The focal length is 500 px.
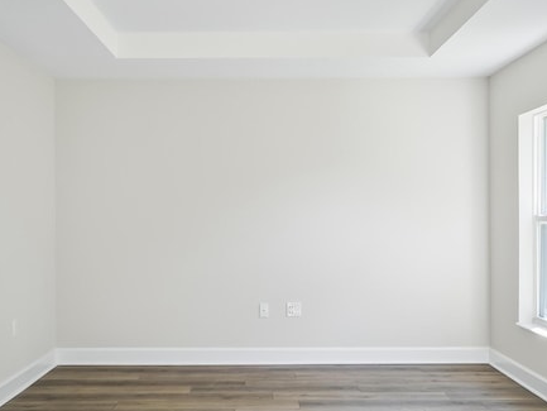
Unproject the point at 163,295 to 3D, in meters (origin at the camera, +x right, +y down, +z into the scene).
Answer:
(-0.96, 0.78, 4.30)

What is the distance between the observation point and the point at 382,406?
3311mm

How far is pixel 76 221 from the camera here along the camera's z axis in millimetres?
4308

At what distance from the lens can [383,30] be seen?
3827mm

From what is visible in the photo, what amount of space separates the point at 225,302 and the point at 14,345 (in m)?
1.66

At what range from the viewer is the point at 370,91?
14.4 ft

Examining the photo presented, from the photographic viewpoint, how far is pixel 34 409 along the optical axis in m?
3.25

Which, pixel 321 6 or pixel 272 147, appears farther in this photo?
pixel 272 147

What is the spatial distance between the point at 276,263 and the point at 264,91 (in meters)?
1.49

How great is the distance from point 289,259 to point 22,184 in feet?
7.28

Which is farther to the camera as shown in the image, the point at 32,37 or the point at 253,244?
the point at 253,244

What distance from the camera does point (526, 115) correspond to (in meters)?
3.86

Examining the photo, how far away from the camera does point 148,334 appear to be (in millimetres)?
4283

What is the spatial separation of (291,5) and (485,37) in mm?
1314

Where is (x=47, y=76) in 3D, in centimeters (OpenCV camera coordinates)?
(-191, -108, 420)

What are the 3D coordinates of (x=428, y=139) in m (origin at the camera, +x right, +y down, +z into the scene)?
(1.34, -0.57, 4.39)

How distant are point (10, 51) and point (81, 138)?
3.12 feet

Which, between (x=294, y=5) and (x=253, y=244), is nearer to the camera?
(x=294, y=5)

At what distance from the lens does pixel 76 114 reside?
14.3 ft

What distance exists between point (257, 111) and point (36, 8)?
1.96m

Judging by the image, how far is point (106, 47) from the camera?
3.57 m
